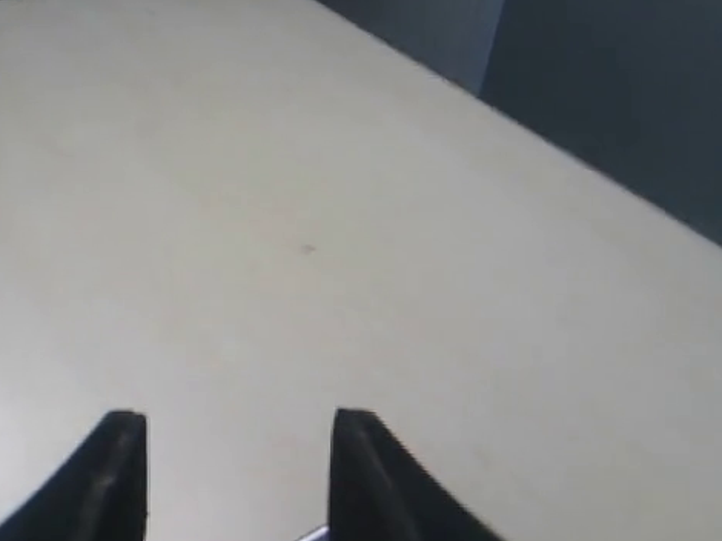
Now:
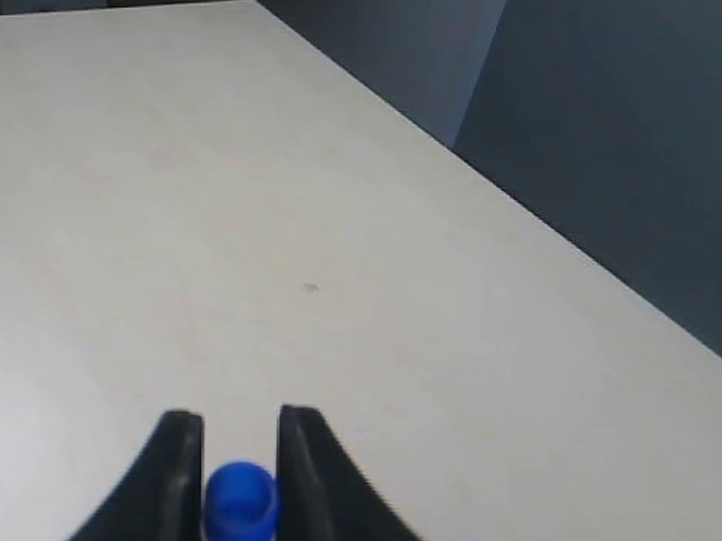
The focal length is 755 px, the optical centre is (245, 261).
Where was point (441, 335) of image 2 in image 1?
[459, 289]
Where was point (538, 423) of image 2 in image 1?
[574, 377]
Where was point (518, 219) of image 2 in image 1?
[544, 156]
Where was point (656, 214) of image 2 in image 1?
[709, 144]
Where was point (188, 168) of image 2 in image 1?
[175, 136]
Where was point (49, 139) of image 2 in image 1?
[28, 120]
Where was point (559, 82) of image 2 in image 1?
[590, 13]
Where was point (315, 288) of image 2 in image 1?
[315, 249]
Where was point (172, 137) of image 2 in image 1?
[159, 107]
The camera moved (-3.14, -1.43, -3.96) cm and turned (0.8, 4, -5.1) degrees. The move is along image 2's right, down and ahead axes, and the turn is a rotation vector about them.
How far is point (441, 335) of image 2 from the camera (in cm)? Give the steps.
In image 1: (459, 289)
Lens distortion: small
Without the rotation = (459, 289) rotated by (-0.8, -4, 5.1) degrees = (400, 315)
Shift in x = 400 - 441 = -41 px
Pixels from centre = 400 - 245 = 155 px
Depth = (focal length * move right - pixels from centre * move ahead) / shift = (755 * (-3.14) - 155 * (-3.96)) / (-41) = (-2370.7 - (-613.8)) / (-41) = -1756.9 / (-41) = 42.9 cm
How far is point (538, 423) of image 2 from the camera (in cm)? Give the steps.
In image 1: (574, 377)
Lens distortion: small
Without the rotation = (574, 377) rotated by (-0.8, -4, 5.1) degrees = (502, 410)
Shift in x = 502 - 538 = -36 px
Pixels from centre = 502 - 245 = 257 px
Depth = (focal length * move right - pixels from centre * move ahead) / shift = (755 * (-3.14) - 257 * (-3.96)) / (-36) = (-2370.7 - (-1017.72)) / (-36) = -1352.98 / (-36) = 37.6 cm
